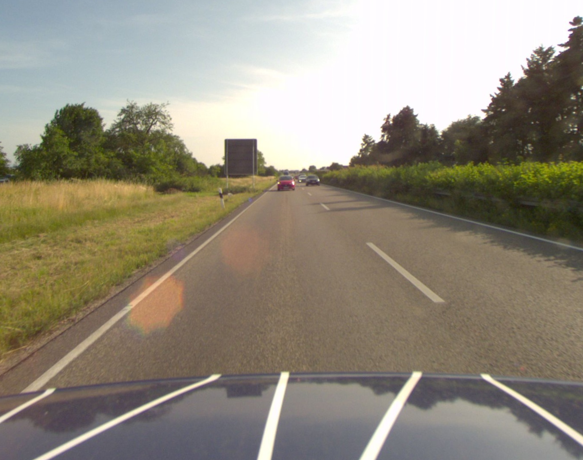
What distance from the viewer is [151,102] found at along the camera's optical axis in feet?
155

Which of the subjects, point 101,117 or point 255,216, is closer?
point 255,216

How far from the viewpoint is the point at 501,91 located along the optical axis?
4930 cm

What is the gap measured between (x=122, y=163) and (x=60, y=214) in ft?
105

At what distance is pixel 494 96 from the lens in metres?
49.0

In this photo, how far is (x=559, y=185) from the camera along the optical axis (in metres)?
9.67

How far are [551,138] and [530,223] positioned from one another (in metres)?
32.5

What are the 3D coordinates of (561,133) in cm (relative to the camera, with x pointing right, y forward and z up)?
(2555, 3648, 920)

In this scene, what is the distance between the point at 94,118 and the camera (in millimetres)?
36216

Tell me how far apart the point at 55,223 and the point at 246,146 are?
24024 millimetres

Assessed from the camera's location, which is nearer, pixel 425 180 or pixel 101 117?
pixel 425 180

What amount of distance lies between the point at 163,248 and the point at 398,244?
5.31 meters

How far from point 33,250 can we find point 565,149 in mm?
42732

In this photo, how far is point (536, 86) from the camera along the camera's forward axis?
1545 inches

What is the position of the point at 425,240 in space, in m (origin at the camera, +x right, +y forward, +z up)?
(3.18, 9.46, -0.19)

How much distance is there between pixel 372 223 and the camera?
1254 centimetres

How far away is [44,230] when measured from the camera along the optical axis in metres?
11.9

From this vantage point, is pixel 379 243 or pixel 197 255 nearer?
pixel 197 255

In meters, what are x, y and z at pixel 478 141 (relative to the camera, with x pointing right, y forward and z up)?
(23.59, 48.80, 11.38)

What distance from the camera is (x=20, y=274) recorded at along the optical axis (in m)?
7.94

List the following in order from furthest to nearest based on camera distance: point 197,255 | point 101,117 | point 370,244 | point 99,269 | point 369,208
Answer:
1. point 101,117
2. point 369,208
3. point 370,244
4. point 197,255
5. point 99,269

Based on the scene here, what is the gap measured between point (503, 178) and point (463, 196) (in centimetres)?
194

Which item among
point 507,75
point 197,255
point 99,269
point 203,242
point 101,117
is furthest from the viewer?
point 507,75
